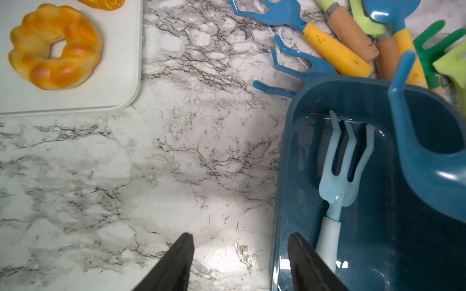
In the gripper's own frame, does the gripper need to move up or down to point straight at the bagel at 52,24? up
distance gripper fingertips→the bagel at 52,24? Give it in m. 0.32m
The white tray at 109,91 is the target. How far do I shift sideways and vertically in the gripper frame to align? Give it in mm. left 169mm; up 54mm
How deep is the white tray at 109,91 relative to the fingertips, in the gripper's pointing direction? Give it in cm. 16cm
